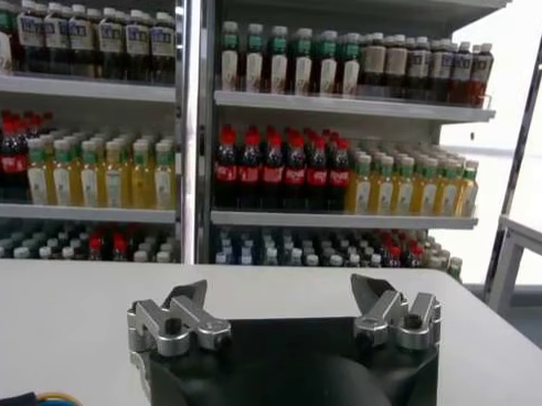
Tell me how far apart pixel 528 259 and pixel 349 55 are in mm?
1780

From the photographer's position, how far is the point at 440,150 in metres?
1.370

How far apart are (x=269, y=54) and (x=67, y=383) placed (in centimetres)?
99.7

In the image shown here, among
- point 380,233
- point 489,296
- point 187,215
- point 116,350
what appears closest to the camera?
point 116,350

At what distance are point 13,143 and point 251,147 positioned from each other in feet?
2.255

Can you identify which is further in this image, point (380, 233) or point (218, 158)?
point (380, 233)

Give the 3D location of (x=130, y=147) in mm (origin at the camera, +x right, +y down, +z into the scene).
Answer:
(-446, -177, 1166)

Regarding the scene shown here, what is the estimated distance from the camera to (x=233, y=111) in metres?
1.396

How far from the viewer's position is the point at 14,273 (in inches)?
20.93

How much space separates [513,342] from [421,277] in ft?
0.591

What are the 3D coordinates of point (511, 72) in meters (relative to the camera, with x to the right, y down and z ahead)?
(1.099, -0.596, 1.659)

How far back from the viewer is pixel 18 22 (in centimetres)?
99.7

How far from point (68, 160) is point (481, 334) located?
1116 millimetres

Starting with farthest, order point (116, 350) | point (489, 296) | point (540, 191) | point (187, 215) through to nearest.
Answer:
point (540, 191), point (489, 296), point (187, 215), point (116, 350)

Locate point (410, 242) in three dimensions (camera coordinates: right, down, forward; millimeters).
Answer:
(496, 140, 1300)

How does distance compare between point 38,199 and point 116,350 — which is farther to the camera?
point 38,199

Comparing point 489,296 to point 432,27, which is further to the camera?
point 432,27

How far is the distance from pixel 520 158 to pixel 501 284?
1.244ft

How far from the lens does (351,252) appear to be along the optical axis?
1.269m

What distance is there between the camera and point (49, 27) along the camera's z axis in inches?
39.80

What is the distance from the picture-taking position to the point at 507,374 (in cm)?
39.4

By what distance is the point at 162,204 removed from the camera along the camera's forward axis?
112.0 cm

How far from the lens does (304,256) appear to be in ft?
4.083
